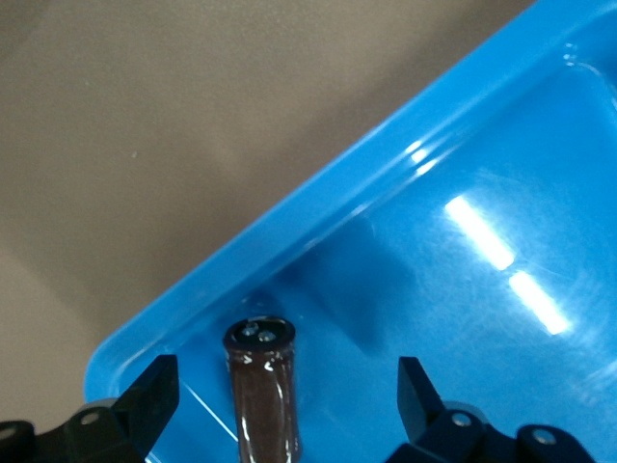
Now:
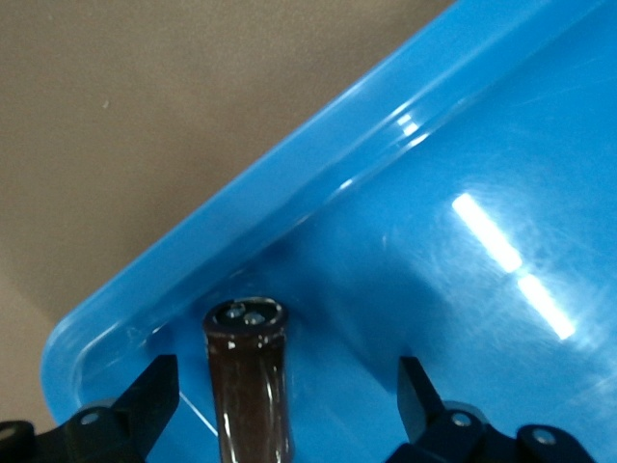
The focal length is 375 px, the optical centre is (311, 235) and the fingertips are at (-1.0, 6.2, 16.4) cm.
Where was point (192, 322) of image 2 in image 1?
[211, 339]
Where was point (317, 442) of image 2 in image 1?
[321, 440]
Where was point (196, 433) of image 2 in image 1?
[214, 435]
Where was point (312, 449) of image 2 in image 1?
[317, 446]
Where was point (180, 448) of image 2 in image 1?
[201, 447]
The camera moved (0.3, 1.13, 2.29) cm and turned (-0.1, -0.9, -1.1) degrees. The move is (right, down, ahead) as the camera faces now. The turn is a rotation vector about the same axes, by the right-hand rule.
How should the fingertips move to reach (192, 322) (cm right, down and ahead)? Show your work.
Match in image 1: (211, 339)
Lens distortion: small
Corrected for the turn = (211, 339) rotated by (0.1, 0.9, 1.1) degrees = (215, 336)
Disparity in x = 215 − 192 = 23 px
Pixels from centre = 215 − 311 = -96 px
Depth = (focal length × move right − pixels from centre × move ahead) / disparity = (375 × 0.3 − (-96) × 2.29) / 23 = (112.5 − (-219.84)) / 23 = 332.34 / 23 = 14.4 cm
Right of the camera = (x − centre x) × depth / focal length = (192 − 311) × 14.4 / 375 = -4.6 cm
Down from the camera = (y − centre y) × depth / focal length = (322 − 235) × 14.4 / 375 = 3.3 cm
From the fingertips = (right, down, depth) − fingertips = (-4.6, 3.3, 14.4) − (-1.0, 6.2, 16.4) = (-3.6, -2.9, -2.0) cm
Between the fingers? no
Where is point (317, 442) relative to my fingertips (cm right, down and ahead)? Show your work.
Match in image 1: (321, 440)
Lens distortion: small
Corrected for the turn = (321, 440) rotated by (0.1, 0.9, 1.1) degrees = (323, 439)
Disparity in x = 323 − 317 = 6 px, too small to triangulate
Depth ≈ 15.8 cm
Right of the camera = (x − centre x) × depth / focal length = (317 − 311) × 15.8 / 375 = 0.3 cm
Down from the camera = (y − centre y) × depth / focal length = (442 − 235) × 15.8 / 375 = 8.7 cm
From the fingertips = (right, down, depth) − fingertips = (0.3, 8.7, 15.8) − (-1.0, 6.2, 16.4) = (1.3, 2.5, -0.6) cm
Between the fingers? no
